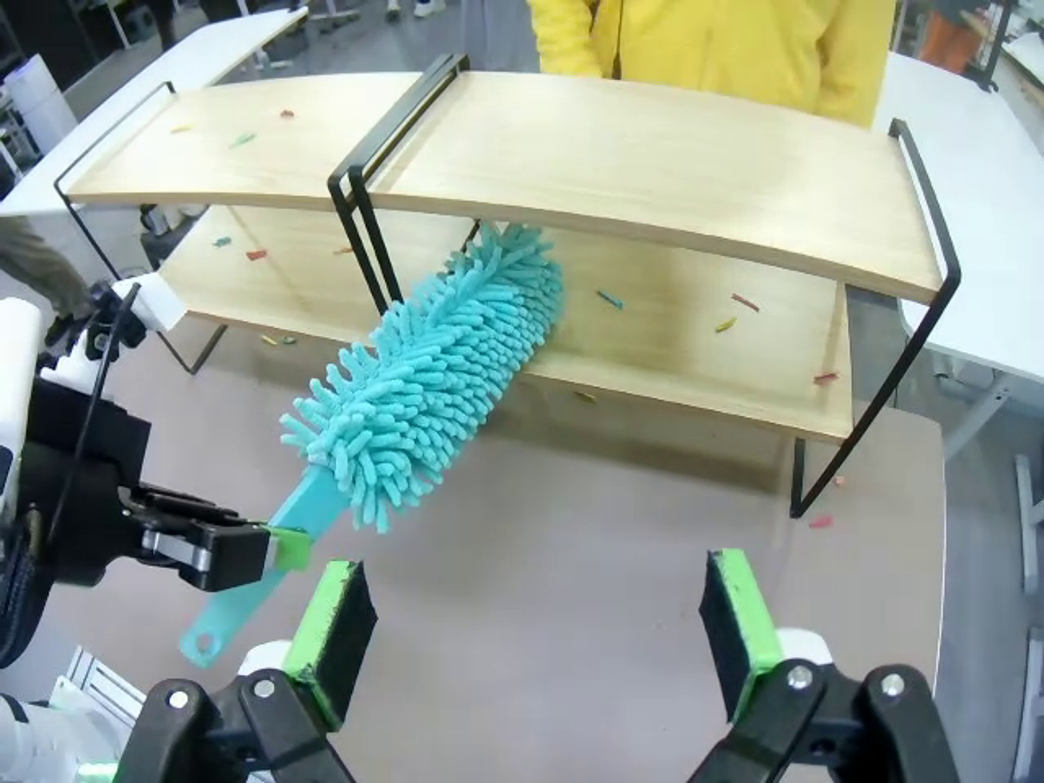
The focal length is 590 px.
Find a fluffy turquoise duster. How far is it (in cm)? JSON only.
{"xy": [389, 424], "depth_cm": 35.5}
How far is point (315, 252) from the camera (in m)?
0.632
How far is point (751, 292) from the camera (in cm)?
54.0
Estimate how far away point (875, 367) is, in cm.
151.3
